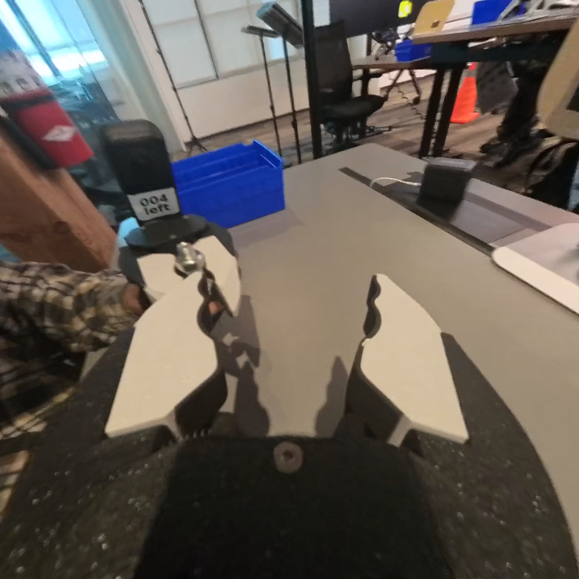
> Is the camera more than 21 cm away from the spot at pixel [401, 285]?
yep
